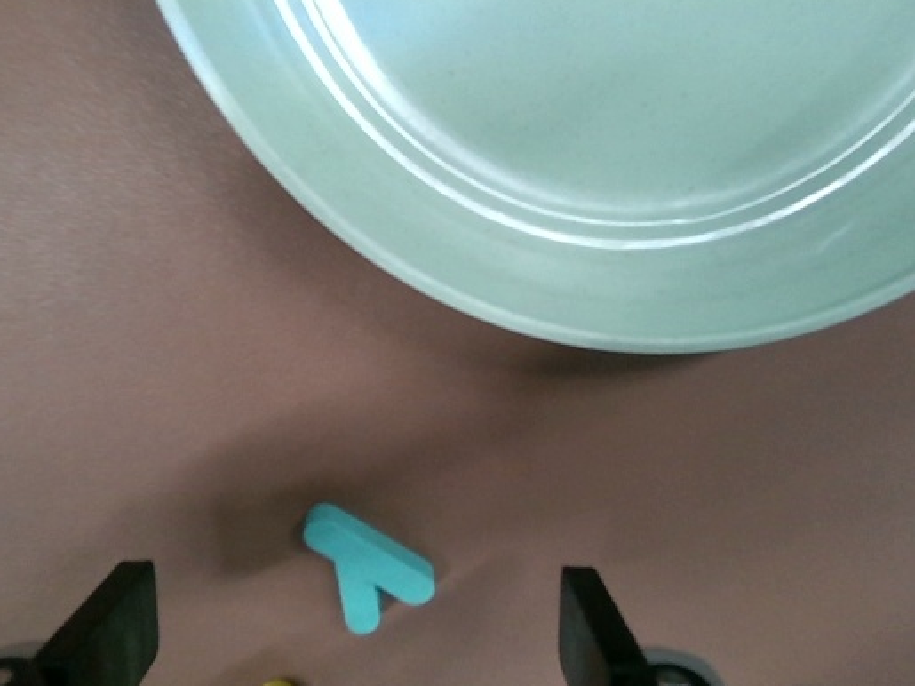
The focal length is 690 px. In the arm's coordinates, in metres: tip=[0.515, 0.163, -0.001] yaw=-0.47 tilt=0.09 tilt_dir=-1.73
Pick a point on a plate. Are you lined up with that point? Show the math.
Plate: at (640, 125)
Spot straight below the gripper: (364, 579)
Gap right in the picture ≈ 0.060 m
Gap up in the picture ≈ 0.105 m
Picture right, in the arm's axes = (cos(yaw), sin(yaw)) = (cos(-0.47), sin(-0.47)) = (0.892, -0.453)
Picture up, in the arm's axes = (-sin(yaw), cos(yaw)) = (0.453, 0.892)
Move = gap right × picture right + gap up × picture up = 0.060 × (0.892, -0.453) + 0.105 × (0.453, 0.892) = (0.101, 0.066) m
Goal = tip + move = (0.515, 0.163) + (0.101, 0.066) = (0.616, 0.229) m
Distance to move = √(0.101² + 0.066²) = 0.121 m
Lined up (within 0.02 m)? 0.121 ≥ 0.02, so no
